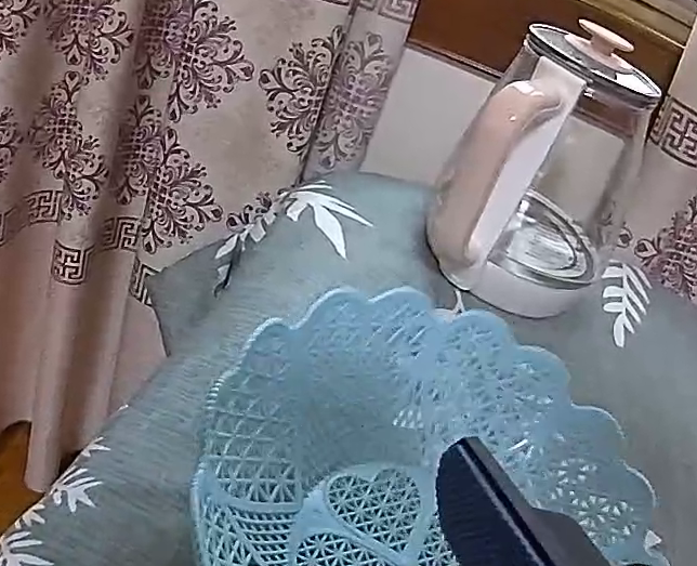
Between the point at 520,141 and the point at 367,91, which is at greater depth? The point at 367,91
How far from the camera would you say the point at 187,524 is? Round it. 25 cm
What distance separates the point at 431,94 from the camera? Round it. 69 cm
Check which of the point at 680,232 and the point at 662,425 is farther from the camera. The point at 680,232
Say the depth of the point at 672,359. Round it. 51 cm
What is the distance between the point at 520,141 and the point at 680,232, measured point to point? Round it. 35 cm
